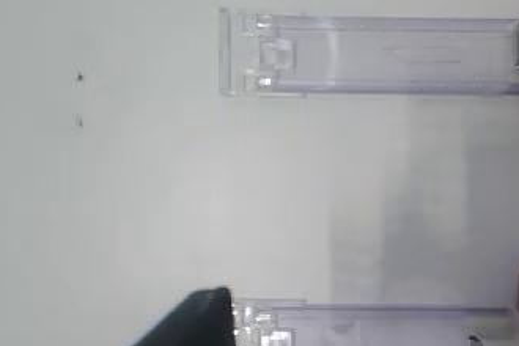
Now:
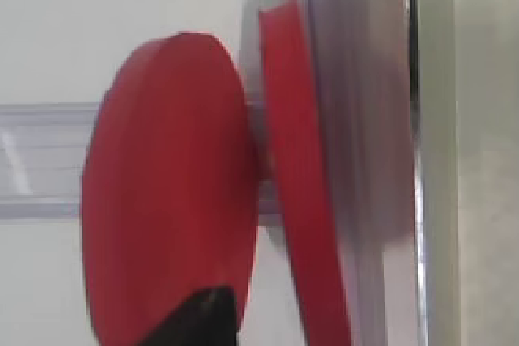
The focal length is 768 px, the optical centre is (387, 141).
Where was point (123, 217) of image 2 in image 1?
out of view
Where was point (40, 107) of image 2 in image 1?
[427, 19]
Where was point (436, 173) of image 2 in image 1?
out of view
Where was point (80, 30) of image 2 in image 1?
out of view
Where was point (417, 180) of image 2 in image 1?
out of view
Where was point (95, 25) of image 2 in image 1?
out of view
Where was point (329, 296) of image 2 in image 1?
out of view
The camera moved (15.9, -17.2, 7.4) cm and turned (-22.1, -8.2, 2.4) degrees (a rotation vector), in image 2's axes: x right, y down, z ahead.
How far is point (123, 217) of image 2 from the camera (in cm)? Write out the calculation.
In image 1: out of view, so can't triangulate
Estimated depth ≈ 13.9 cm
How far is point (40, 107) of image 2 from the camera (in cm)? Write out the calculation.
In image 1: (427, 19)
Lens distortion: small
Without the rotation = (427, 19) rotated by (22.1, 8.2, -2.4) degrees = (542, -334)
Disparity in x = 542 - 40 = 502 px
Pixels from centre = 542 - 387 = 155 px
Depth = (focal length · move right - pixels from centre · move ahead) / disparity = (768 · 15.9 - 155 · 7.4) / 502 = (12211.2 - 1147) / 502 = 11064.2 / 502 = 22.0 cm
